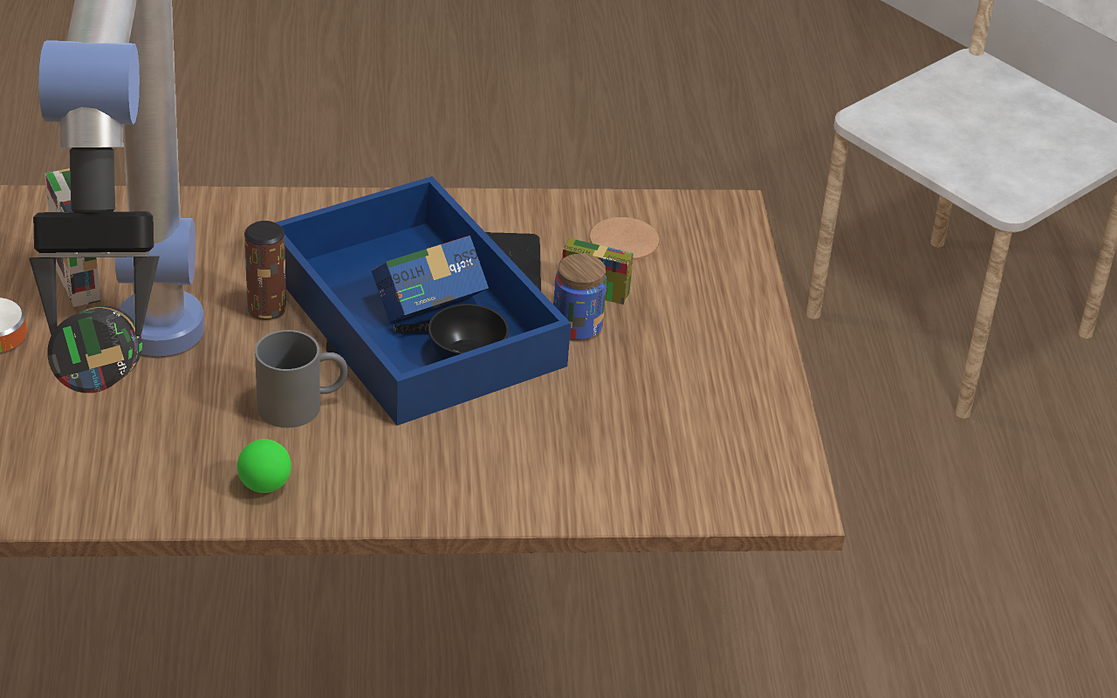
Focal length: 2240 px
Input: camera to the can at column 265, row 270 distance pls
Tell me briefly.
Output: Close to 3.00 metres.
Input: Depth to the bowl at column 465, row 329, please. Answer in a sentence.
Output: The bowl at column 465, row 329 sits about 3.04 metres away.
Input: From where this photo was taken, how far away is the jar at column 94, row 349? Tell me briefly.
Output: Roughly 2.38 metres from the viewpoint.
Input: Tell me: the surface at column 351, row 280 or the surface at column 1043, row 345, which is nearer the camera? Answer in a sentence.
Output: It's the surface at column 351, row 280.
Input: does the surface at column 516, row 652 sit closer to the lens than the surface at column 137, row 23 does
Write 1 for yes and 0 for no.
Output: 0
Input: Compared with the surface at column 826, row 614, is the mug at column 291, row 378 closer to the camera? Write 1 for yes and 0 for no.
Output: 1
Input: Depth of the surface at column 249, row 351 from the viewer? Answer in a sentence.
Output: Its depth is about 3.00 metres.
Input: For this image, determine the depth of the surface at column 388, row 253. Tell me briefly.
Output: 3.19 metres or so.
